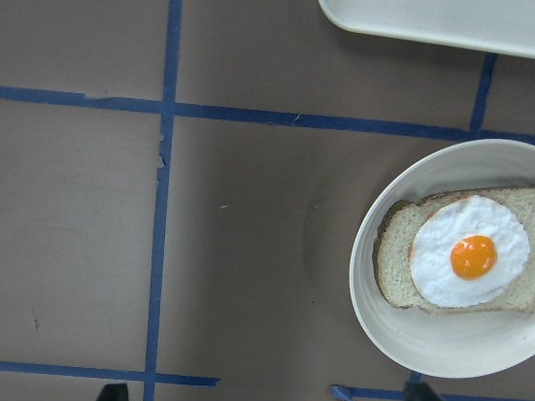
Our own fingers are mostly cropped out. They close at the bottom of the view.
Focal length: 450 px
Prompt: For the fingers to point straight at the bread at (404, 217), how much horizontal and vertical travel is needed?
A: 125 mm to the right, then 48 mm up
B: 125 mm to the left, then 48 mm up
C: 125 mm to the left, then 48 mm down
D: 125 mm to the right, then 48 mm down
Response: A

Prompt: L/R offset to the plate at (475, 344) from the tips?
A: 203 mm to the right
B: 203 mm to the left
Response: A

Prompt: How far does the TCP still need to travel forward to reach the level of the egg slice?
A: 340 mm
B: 192 mm
Response: B

Prompt: How far is the egg slice from the tool's pointing line, up or down, in the wrist camera image?
A: 26 mm up
B: 26 mm down
Response: A

Prompt: Estimate how far the egg slice sits to the left or right of the gripper tips.
A: 174 mm to the left
B: 174 mm to the right
Response: B

Prompt: Going 400 mm along the direction the fingers point: short of the bread still?
A: Yes
B: No
Response: B

